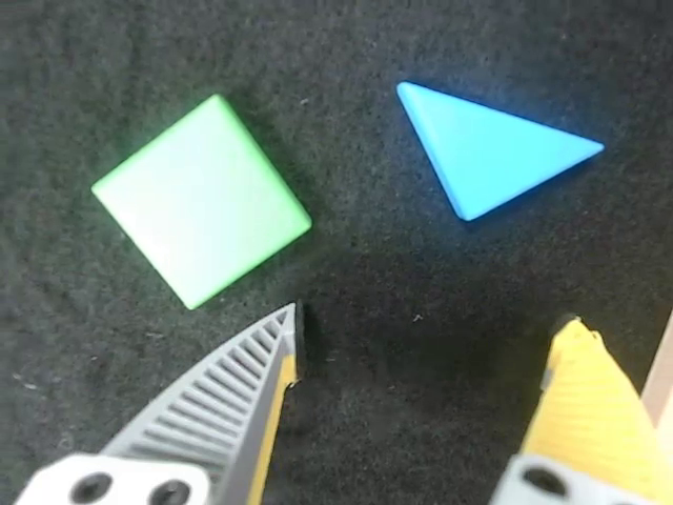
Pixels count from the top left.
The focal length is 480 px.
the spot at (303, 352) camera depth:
11.7 cm
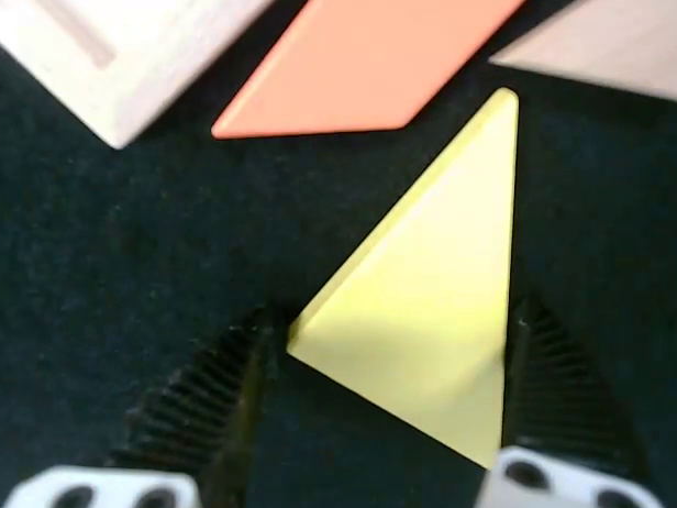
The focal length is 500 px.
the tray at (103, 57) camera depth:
8.9 cm
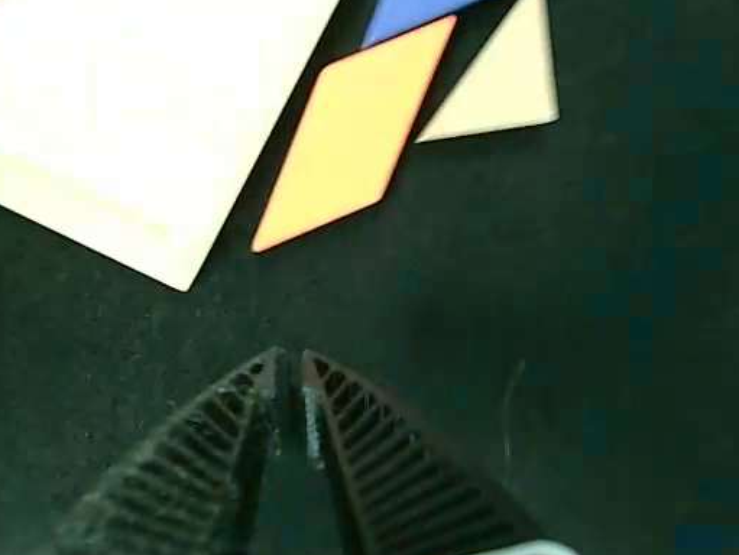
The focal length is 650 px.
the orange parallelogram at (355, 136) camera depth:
16.9 cm
